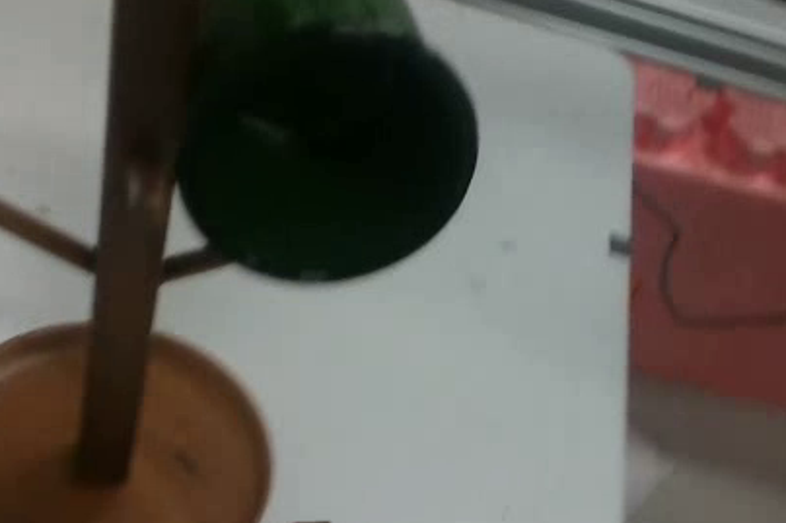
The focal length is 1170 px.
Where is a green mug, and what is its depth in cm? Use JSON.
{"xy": [329, 148], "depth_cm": 41.6}
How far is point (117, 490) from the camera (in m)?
0.523
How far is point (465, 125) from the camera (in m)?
0.353
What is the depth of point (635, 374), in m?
1.458
